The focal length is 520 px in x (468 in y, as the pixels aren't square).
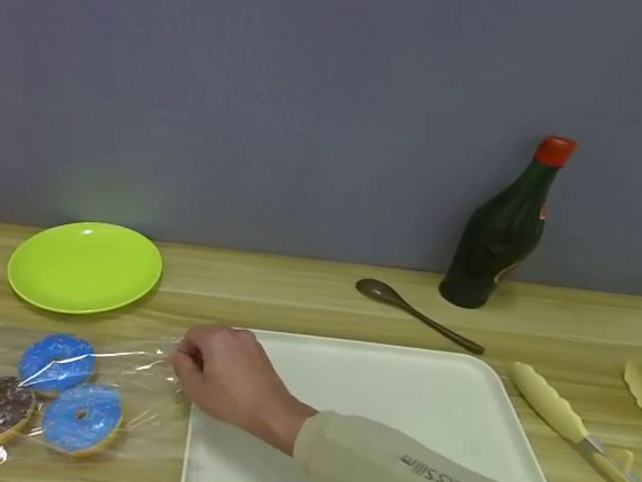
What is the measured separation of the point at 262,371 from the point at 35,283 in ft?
0.948

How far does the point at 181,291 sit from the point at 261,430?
25.5 centimetres

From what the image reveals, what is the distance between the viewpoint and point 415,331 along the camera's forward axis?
61.7 cm

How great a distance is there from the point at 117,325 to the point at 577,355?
505mm

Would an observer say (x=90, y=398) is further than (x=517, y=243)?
No

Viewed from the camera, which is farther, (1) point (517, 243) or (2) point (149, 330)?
(1) point (517, 243)

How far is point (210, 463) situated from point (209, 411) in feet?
0.206

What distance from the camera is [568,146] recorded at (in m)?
0.561

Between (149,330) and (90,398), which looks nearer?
(90,398)

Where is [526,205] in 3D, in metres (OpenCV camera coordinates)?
(0.207, -0.039, 0.595)

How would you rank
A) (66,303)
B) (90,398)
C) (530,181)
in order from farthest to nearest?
(530,181)
(66,303)
(90,398)

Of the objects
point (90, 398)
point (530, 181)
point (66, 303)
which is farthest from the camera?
point (530, 181)

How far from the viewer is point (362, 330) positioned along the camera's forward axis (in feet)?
1.969

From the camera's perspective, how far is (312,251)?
67.6cm

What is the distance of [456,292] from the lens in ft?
2.211

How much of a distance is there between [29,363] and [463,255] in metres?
0.495

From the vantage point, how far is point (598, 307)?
2.364 feet

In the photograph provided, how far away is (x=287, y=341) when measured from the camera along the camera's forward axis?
0.562 meters

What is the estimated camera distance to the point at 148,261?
571 mm

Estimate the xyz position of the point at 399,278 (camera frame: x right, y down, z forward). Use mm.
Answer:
(96, 55, 695)

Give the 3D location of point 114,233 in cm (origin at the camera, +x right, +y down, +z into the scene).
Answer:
(-23.6, -1.0, 56.3)

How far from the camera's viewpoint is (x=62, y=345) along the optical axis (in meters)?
0.442

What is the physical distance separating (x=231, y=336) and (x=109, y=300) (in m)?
0.200
